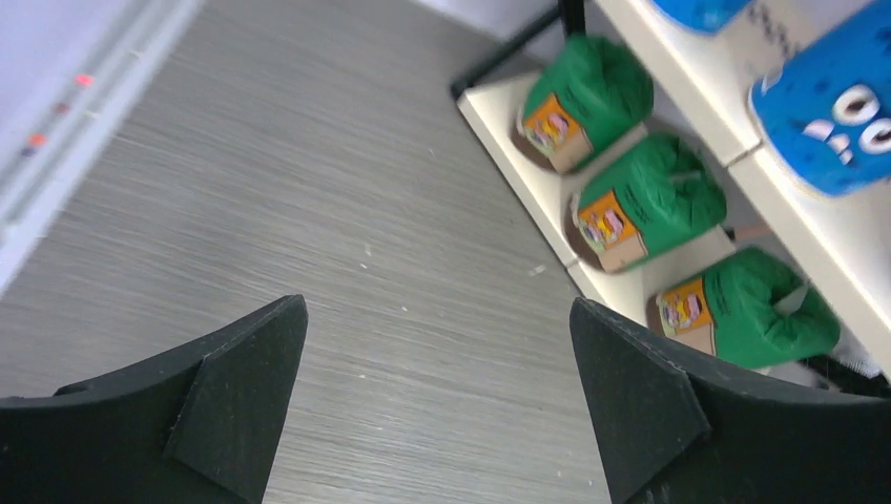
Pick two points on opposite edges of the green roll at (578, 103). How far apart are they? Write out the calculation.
Real size ≈ 10.4 cm
Edges: (541, 74), (621, 136)
Size in the image = √((621 - 541)² + (136 - 74)²) = 101 px
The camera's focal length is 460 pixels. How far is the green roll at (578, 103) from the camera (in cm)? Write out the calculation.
Distance from the camera = focal length × real size / size in the image = 460 × 10.4 / 101 = 47.4 cm
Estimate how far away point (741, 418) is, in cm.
6.6
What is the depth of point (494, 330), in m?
0.452
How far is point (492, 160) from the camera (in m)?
0.537
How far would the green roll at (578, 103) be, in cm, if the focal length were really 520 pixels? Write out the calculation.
Distance from the camera = focal length × real size / size in the image = 520 × 10.4 / 101 = 53.5 cm
